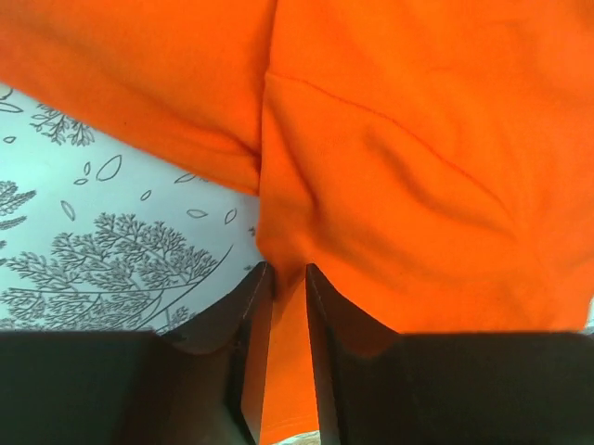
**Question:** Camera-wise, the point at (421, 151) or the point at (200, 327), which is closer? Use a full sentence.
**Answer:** Between the point at (421, 151) and the point at (200, 327), the lens is nearest to the point at (200, 327).

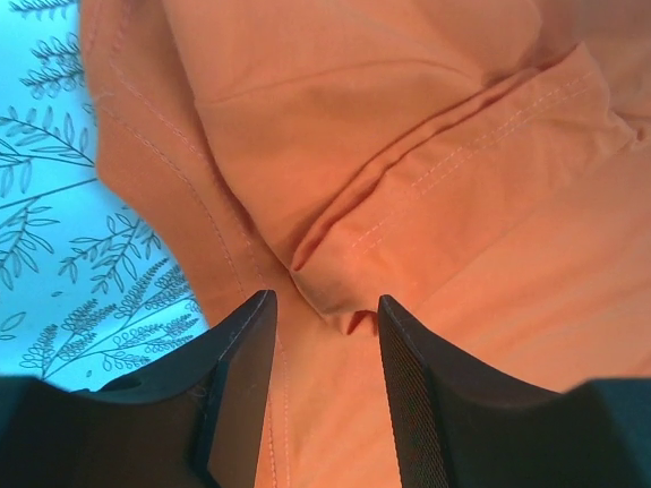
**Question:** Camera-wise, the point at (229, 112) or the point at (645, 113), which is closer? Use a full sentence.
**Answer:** Between the point at (229, 112) and the point at (645, 113), the lens is nearest to the point at (229, 112).

